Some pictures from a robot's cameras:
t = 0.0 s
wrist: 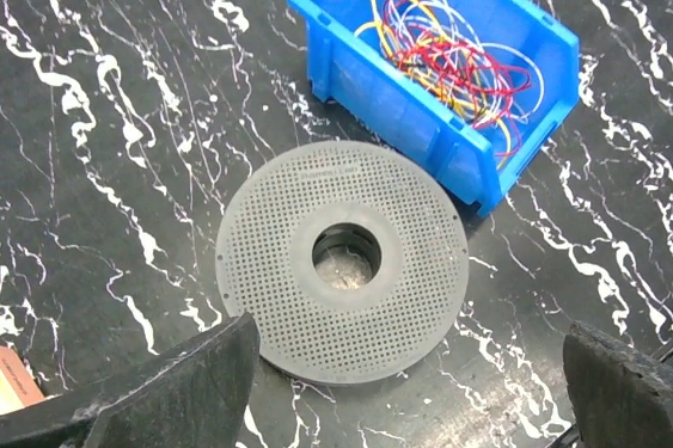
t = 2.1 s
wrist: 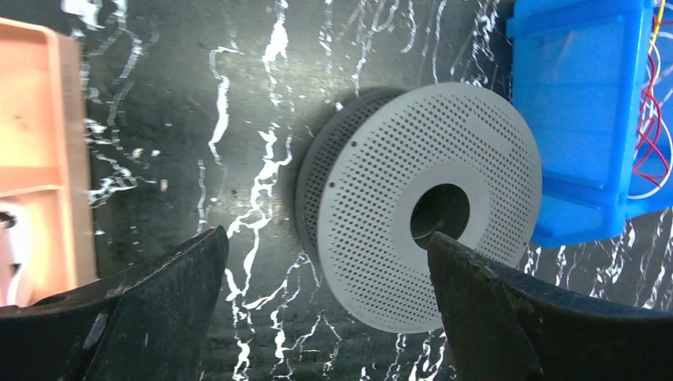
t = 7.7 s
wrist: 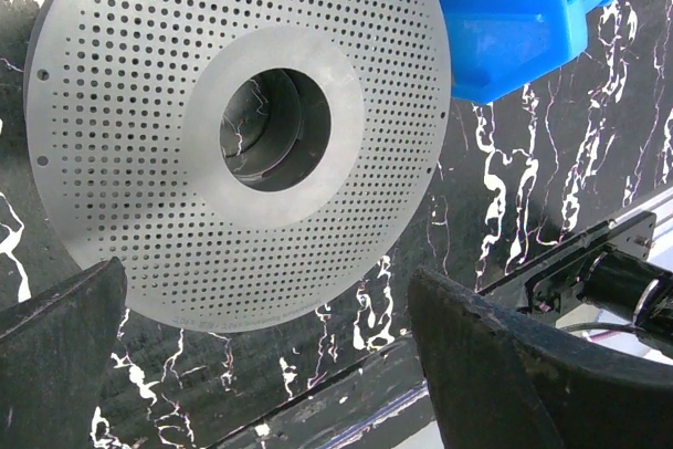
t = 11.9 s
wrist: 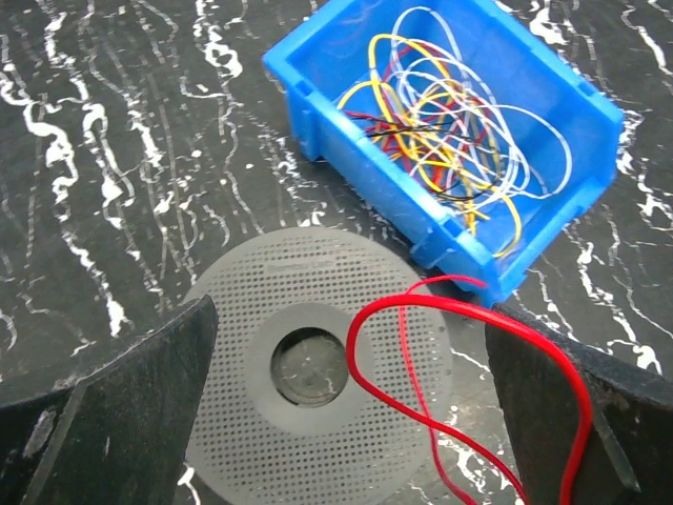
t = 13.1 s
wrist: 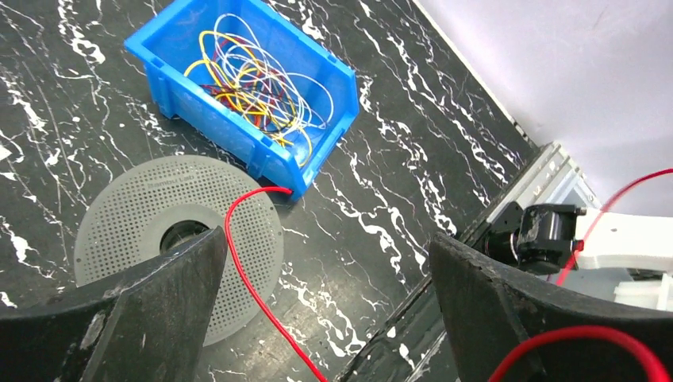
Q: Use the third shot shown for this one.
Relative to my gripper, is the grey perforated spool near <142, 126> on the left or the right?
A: Left.
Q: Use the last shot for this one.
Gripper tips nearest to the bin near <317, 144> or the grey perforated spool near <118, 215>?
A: The grey perforated spool.
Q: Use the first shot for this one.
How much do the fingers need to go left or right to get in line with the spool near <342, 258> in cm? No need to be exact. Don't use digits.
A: Left by six centimetres.
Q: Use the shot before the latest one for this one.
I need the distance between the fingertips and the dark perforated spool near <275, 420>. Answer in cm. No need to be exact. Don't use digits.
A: Nineteen centimetres.
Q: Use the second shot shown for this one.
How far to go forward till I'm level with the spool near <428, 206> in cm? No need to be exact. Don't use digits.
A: Eleven centimetres.
